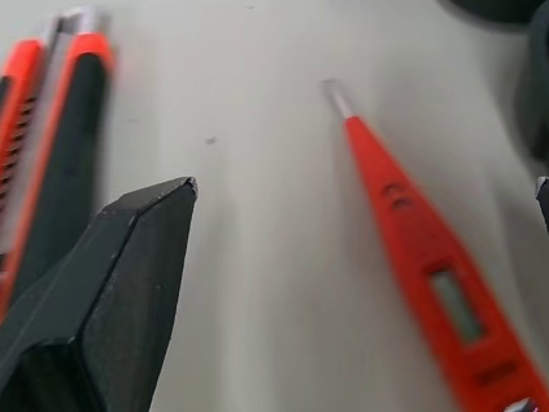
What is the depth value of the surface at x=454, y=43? Around 0.16 metres
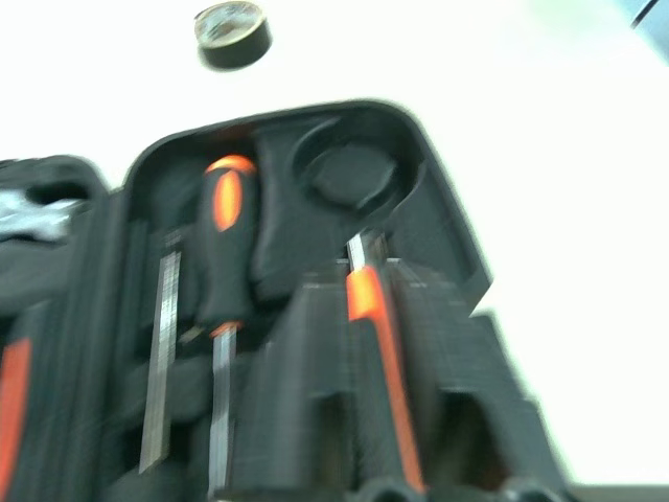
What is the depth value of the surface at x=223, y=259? Around 0.17 metres
